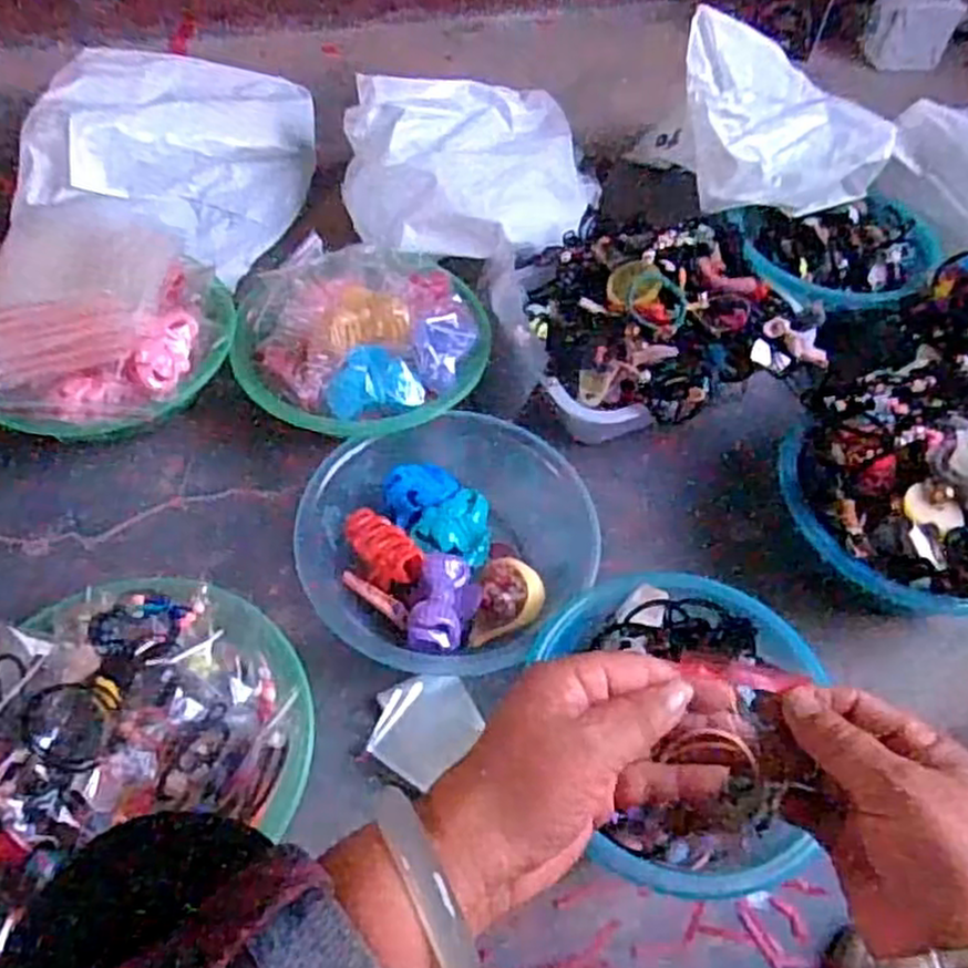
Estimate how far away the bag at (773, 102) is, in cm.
91.7
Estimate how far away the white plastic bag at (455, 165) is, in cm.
90.4
